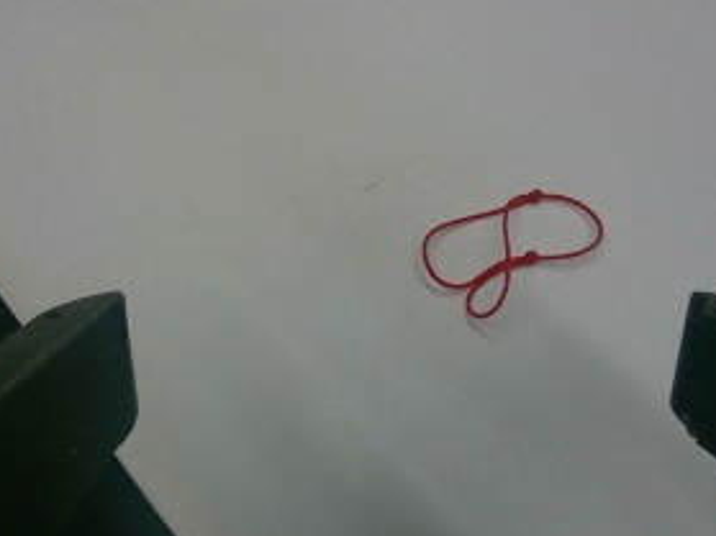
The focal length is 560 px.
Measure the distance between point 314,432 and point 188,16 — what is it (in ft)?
0.659

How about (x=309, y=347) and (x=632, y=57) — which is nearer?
(x=309, y=347)

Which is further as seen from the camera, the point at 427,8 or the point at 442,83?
the point at 427,8

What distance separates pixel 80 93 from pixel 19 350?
196mm

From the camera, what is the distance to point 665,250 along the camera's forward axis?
19.1cm

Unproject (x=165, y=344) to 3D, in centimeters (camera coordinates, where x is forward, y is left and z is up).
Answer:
(17.3, 6.0, -2.4)

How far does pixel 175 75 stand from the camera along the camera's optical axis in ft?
0.777

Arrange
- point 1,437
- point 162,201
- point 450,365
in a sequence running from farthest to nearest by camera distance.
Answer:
point 162,201
point 450,365
point 1,437

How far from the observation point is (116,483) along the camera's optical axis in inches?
5.99

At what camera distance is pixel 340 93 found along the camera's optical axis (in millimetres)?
230

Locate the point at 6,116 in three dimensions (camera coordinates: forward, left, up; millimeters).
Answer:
(225, 143, 62)

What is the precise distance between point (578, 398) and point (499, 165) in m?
0.090

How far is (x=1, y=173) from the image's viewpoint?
0.210m

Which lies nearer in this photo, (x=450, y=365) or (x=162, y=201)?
(x=450, y=365)

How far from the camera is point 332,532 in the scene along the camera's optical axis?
0.480 ft

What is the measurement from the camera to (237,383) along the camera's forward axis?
167mm

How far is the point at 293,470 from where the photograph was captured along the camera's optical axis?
0.154m

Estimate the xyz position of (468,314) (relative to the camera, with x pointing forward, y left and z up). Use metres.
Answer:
(0.179, -0.035, -0.015)

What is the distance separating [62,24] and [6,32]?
0.025 metres

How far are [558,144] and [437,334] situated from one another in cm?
9.4

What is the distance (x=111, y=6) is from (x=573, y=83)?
21.3 centimetres

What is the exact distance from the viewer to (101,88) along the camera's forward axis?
23.3 cm

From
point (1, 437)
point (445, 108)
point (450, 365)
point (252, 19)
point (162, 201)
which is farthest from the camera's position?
point (252, 19)
